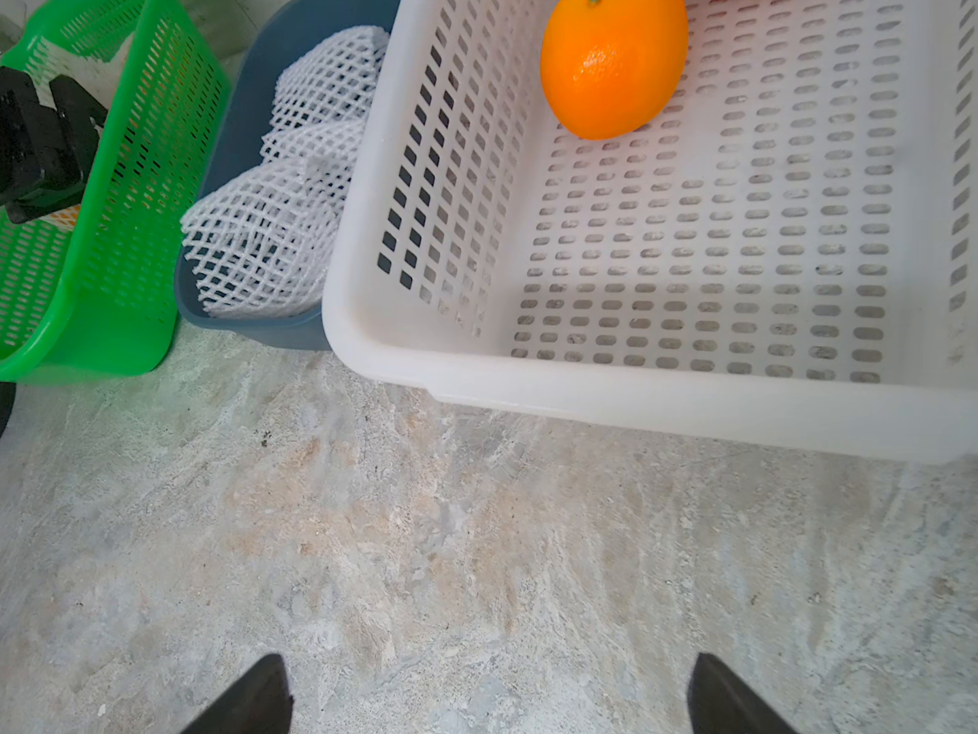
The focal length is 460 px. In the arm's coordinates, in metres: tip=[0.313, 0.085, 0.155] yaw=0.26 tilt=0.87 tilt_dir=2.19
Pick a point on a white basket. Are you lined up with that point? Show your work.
White basket: at (853, 262)
Where the gripper would land if lowered straight down: (598, 624)
Error right in the picture ≈ 0.129 m
Error up in the picture ≈ 0.149 m
Picture right, in the arm's axes = (cos(yaw), sin(yaw)) = (cos(0.26), sin(0.26)) = (0.966, 0.257)
Picture up, in the arm's axes = (-sin(yaw), cos(yaw)) = (-0.257, 0.966)
Move = error right · picture right + error up · picture up = 0.129 · (0.966, 0.257) + 0.149 · (-0.257, 0.966) = (0.086, 0.177) m
Goal = tip + move = (0.313, 0.085) + (0.086, 0.177) = (0.399, 0.262) m
Distance to move = √(0.086² + 0.177²) = 0.197 m
Lined up (within 0.02 m)? 0.197 ≥ 0.02, so no
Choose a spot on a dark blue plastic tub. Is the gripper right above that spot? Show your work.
Dark blue plastic tub: at (318, 23)
Where the gripper would land if lowered straight down: (598, 624)
Error right in the picture ≈ -0.168 m
Error up in the picture ≈ 0.386 m
Picture right, in the arm's axes = (cos(yaw), sin(yaw)) = (cos(0.26), sin(0.26)) = (0.966, 0.257)
Picture up, in the arm's axes = (-sin(yaw), cos(yaw)) = (-0.257, 0.966)
Move = error right · picture right + error up · picture up = -0.168 · (0.966, 0.257) + 0.386 · (-0.257, 0.966) = (-0.261, 0.330) m
Goal = tip + move = (0.313, 0.085) + (-0.261, 0.330) = (0.052, 0.415) m
Distance to move = √((-0.261)² + 0.330²) = 0.421 m
Lined up (within 0.02 m)? 0.421 ≥ 0.02, so no
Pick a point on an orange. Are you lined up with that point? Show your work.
Orange: at (613, 60)
Where the gripper would land if lowered straight down: (598, 624)
Error right in the picture ≈ 0.036 m
Error up in the picture ≈ 0.247 m
Picture right, in the arm's axes = (cos(yaw), sin(yaw)) = (cos(0.26), sin(0.26)) = (0.966, 0.257)
Picture up, in the arm's axes = (-sin(yaw), cos(yaw)) = (-0.257, 0.966)
Move = error right · picture right + error up · picture up = 0.036 · (0.966, 0.257) + 0.247 · (-0.257, 0.966) = (-0.029, 0.248) m
Goal = tip + move = (0.313, 0.085) + (-0.029, 0.248) = (0.284, 0.333) m
Distance to move = √((-0.029)² + 0.248²) = 0.250 m
Lined up (within 0.02 m)? 0.250 ≥ 0.02, so no
